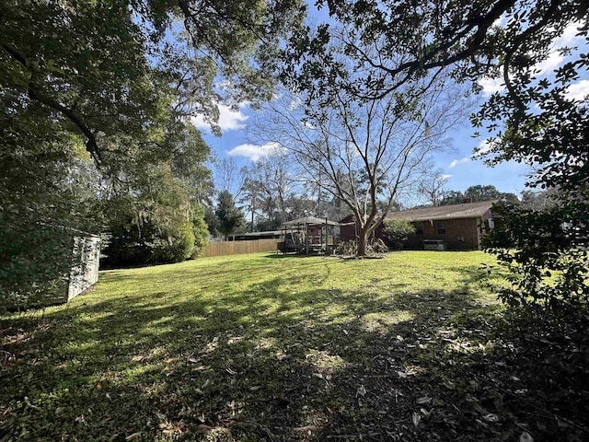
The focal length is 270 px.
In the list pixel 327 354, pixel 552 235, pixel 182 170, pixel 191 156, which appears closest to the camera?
pixel 552 235

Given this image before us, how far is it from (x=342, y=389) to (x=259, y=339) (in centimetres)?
139

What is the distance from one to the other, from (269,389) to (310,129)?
11.8 meters

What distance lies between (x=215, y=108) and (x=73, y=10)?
9251 millimetres

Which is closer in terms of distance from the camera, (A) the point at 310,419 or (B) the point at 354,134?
(A) the point at 310,419

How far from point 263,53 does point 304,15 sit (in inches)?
59.1

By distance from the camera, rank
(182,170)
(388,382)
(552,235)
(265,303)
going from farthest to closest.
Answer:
(182,170) → (265,303) → (388,382) → (552,235)

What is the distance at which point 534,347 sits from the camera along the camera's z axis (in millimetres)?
2014

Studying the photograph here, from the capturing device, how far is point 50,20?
3.19m

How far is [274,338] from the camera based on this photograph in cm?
338

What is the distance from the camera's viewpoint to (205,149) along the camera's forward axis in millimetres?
10062

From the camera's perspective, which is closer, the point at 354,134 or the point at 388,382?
the point at 388,382

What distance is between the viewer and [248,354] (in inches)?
117

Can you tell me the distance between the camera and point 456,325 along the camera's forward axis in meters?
3.51

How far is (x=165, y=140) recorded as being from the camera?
803 centimetres

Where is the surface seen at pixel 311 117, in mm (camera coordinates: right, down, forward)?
(386, -2348, 6031)

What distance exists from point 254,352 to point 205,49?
7.88 meters

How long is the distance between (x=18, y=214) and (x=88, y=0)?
3.10 m

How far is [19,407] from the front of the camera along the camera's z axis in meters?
2.08

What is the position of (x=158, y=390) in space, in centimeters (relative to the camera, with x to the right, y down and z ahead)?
(-118, 147, 231)

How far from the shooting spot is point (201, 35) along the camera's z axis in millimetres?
6039

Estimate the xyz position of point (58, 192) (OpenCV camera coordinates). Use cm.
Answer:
(-317, -38, 358)

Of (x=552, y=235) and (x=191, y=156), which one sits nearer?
(x=552, y=235)
